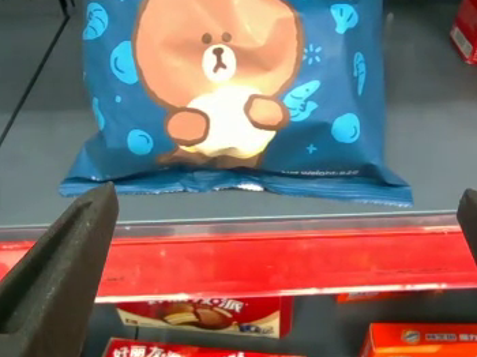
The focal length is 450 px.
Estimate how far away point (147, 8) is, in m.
0.22
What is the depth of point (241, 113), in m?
0.24
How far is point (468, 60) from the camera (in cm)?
37.0
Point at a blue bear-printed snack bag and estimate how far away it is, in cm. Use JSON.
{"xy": [232, 52], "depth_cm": 22.6}
